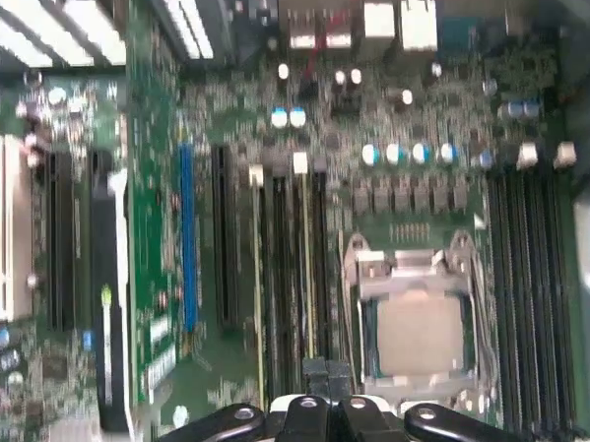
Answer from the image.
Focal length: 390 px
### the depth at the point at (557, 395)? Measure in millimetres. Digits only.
198

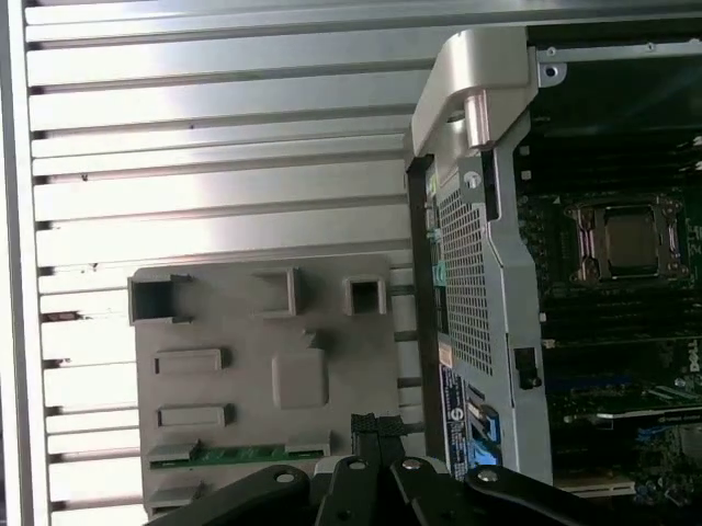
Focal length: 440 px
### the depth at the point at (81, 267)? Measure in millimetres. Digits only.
374

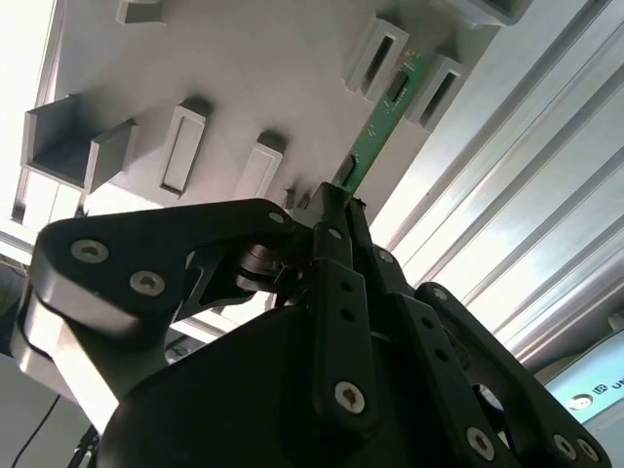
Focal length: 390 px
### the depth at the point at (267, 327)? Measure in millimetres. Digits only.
82

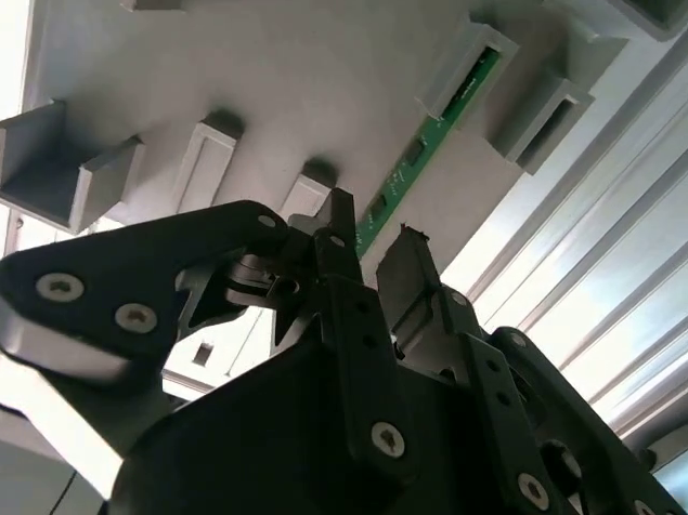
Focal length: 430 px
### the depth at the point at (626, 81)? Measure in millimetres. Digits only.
179

